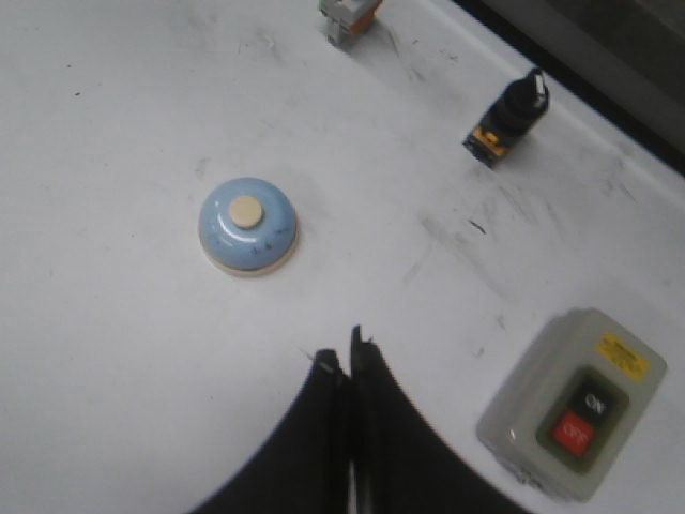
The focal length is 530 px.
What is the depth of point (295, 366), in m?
0.33
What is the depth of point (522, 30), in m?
0.39
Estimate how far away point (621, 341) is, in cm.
29.6
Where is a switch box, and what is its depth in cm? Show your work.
Position in the image: (560, 420)
Edge pixels: (521, 481), (620, 326)
Size in pixels = sqrt((620 - 521)**2 + (481 - 326)**2) = 184 px
Real size ~ 10.5 cm
Distance = focal length * real size / size in pixels = 530 * 10.5 / 184 = 30.2 cm
